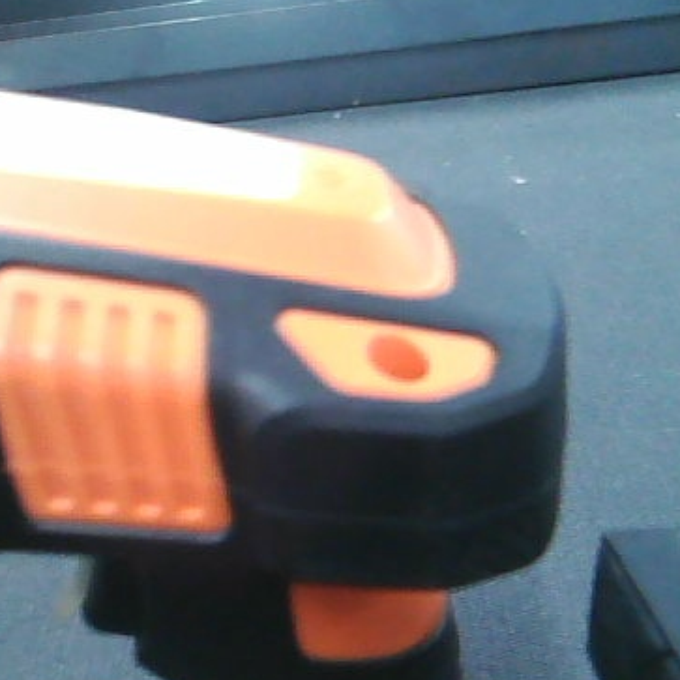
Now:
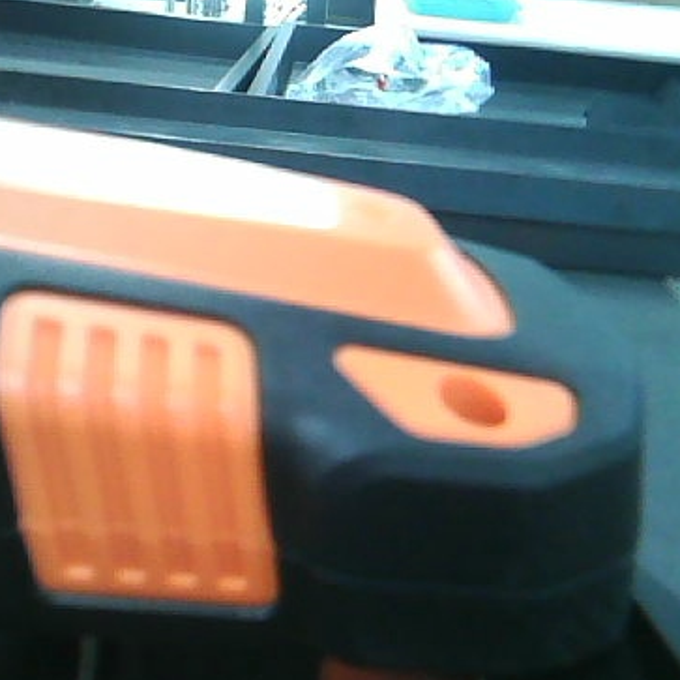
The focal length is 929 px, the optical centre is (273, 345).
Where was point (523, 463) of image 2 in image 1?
moved
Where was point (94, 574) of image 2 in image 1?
moved
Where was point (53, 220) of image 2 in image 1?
moved
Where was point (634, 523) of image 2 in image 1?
on the gripper
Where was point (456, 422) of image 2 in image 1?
moved
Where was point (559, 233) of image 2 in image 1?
[611, 37]
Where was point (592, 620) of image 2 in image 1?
on the gripper
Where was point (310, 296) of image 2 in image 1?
moved
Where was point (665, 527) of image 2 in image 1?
out of view
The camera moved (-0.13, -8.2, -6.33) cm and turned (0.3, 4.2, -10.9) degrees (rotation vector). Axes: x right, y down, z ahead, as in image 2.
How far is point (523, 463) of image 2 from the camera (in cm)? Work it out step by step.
Same point in image 1: it moved, so can't triangulate
Depth by eye ≈ 6.8 cm
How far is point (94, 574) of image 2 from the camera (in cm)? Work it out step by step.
Same point in image 1: it moved, so can't triangulate
Depth by eye ≈ 7.1 cm
